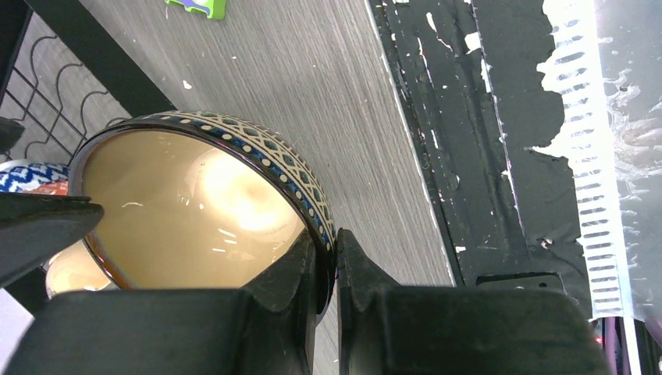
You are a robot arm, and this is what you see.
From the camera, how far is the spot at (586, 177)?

25.6 cm or so.

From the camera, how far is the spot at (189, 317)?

3.2 cm or so.

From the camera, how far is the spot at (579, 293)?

29.2 cm or so.

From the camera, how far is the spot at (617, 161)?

24.6 cm or so.

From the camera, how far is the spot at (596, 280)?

28.5 cm or so.

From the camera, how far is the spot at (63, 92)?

35.9 cm or so.

